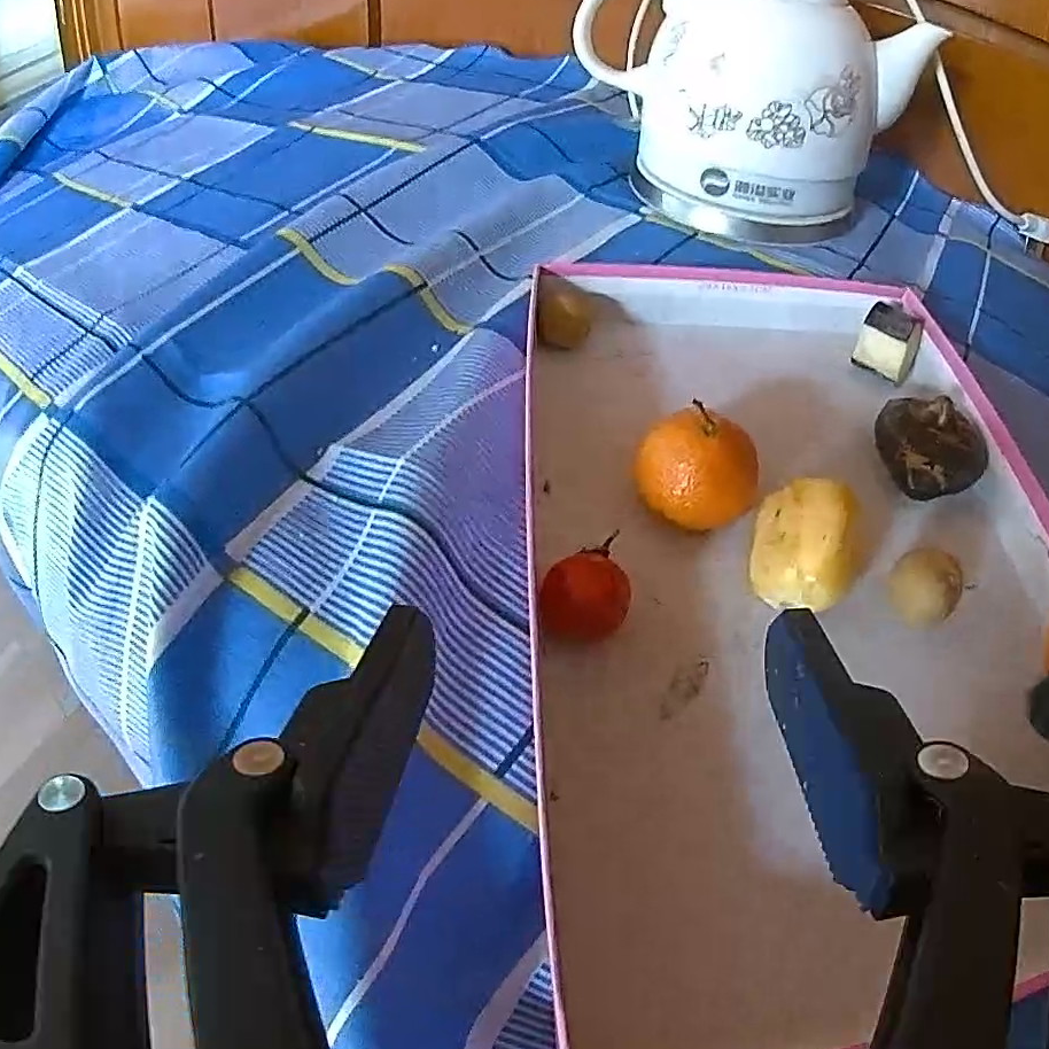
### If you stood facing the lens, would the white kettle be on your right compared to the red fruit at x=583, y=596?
no

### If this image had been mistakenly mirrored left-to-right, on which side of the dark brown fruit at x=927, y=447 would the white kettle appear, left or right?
right

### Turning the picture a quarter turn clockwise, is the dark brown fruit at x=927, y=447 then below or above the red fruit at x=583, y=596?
below

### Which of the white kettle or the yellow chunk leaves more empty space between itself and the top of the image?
the yellow chunk

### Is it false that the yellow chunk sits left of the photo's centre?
yes

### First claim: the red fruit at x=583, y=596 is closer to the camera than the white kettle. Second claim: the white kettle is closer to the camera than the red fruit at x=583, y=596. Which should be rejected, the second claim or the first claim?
the second claim

